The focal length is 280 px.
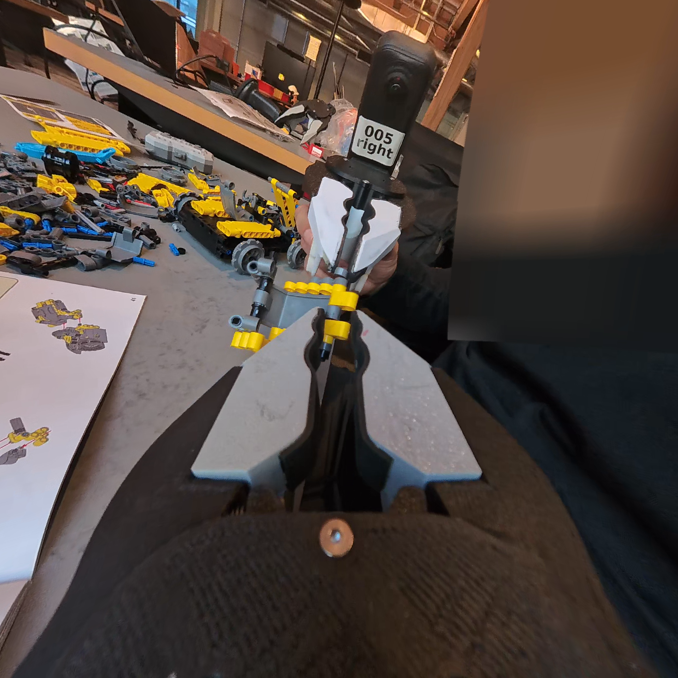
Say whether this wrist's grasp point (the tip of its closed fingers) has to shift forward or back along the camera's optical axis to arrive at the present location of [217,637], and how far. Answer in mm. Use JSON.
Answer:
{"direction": "back", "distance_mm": 113}

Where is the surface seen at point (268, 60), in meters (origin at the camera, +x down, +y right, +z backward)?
(-4.729, -1.204, -4.838)

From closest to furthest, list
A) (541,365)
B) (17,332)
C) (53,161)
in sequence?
1. (17,332)
2. (541,365)
3. (53,161)

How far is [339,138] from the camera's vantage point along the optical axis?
93.6 cm

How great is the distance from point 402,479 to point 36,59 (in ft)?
14.569

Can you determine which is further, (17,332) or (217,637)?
(17,332)

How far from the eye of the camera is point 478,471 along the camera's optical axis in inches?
2.54

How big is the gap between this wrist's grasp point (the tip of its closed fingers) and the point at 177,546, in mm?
118

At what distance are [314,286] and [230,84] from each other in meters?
4.445

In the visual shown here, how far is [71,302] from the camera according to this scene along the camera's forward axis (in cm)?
19.6

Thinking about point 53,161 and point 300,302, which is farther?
point 53,161

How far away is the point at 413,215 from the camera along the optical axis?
220mm

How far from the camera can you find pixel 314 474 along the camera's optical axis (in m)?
0.173

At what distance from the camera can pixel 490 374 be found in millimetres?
230

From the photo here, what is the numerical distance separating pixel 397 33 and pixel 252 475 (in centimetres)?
27.0

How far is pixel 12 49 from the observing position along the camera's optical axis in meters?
2.398

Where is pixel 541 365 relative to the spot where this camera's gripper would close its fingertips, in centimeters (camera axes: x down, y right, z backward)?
(3.4, 14.5, -5.1)

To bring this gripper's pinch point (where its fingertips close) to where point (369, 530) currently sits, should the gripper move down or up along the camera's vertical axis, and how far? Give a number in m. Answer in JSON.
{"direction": "down", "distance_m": 0.049}

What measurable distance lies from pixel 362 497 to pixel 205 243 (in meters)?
0.292

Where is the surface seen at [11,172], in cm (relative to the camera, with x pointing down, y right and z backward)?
(-16.4, -32.1, -27.9)

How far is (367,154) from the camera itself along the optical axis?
0.253 m

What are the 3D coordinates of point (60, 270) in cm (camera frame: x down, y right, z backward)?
(-5.2, -21.0, -21.5)

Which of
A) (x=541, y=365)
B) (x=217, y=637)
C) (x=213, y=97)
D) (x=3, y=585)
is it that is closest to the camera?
(x=217, y=637)

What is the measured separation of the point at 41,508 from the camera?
10.6 centimetres

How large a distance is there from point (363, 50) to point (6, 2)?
16.468ft

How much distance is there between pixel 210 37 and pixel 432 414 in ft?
15.396

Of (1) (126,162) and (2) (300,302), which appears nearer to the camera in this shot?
(2) (300,302)
